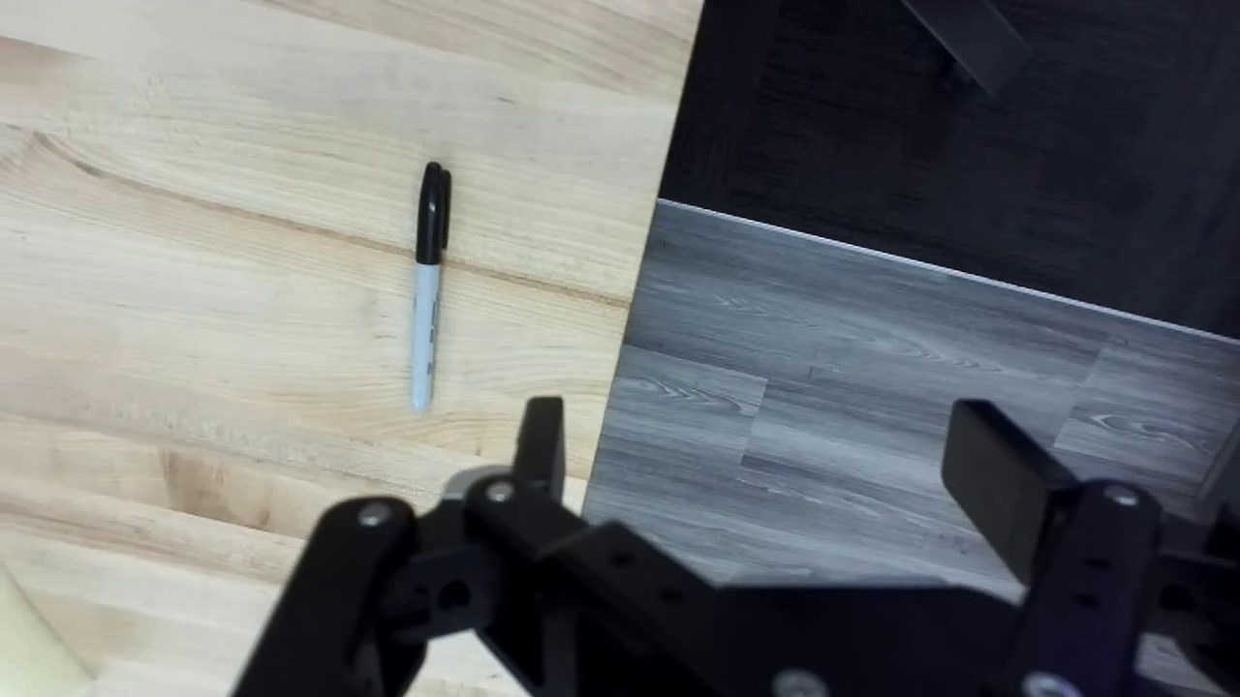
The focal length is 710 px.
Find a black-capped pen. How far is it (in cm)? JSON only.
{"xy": [425, 290], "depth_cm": 36.9}
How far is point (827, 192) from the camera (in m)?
1.219
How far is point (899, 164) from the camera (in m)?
1.196
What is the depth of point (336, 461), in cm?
41.8
